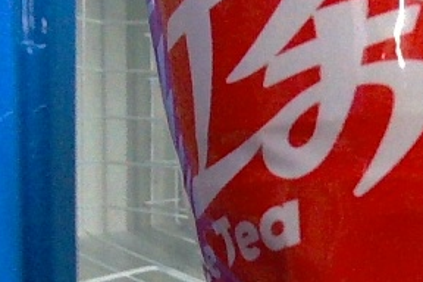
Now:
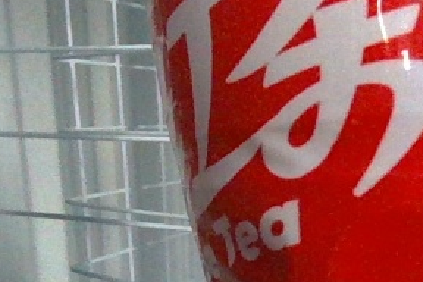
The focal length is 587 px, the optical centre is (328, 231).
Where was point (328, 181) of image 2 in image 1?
moved
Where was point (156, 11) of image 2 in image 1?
on the gripper
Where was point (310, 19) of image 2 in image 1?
moved
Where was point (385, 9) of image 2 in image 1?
moved
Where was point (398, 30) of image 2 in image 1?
moved
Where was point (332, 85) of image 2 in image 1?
moved
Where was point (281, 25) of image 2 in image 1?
moved
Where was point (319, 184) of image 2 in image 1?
moved
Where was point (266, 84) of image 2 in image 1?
moved
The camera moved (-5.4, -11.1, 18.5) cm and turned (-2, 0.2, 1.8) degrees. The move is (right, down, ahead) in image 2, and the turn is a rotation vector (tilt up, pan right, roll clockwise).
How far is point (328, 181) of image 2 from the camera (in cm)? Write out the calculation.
Same point in image 1: it moved, so can't triangulate
Estimated depth ≈ 6.3 cm
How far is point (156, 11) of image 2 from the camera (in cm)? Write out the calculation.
Same point in image 1: it moves with the camera, so can't triangulate
Estimated depth ≈ 7.3 cm
